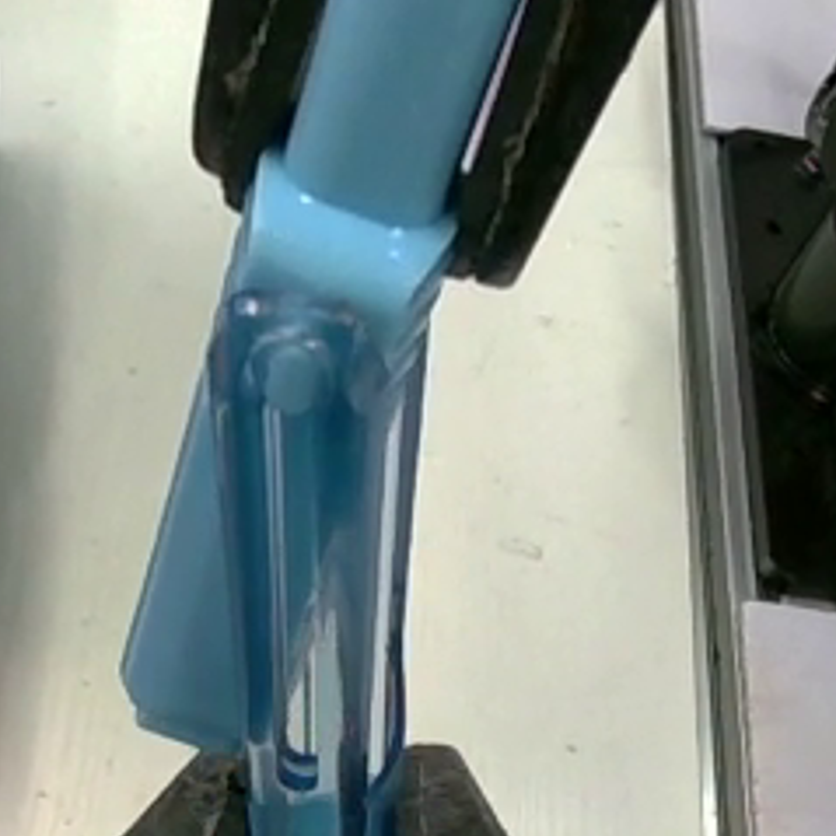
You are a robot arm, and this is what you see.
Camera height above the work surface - 36.9 cm
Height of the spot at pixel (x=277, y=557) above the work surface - 28.8 cm
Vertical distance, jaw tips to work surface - 22.9 cm
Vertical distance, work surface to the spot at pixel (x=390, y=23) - 31.8 cm
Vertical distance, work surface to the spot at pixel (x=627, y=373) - 0.0 cm
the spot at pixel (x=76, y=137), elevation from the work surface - 0.0 cm
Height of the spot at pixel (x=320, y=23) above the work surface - 31.5 cm
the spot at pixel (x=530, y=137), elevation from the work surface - 31.3 cm
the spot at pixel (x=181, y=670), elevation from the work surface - 27.1 cm
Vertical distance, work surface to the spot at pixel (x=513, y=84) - 31.6 cm
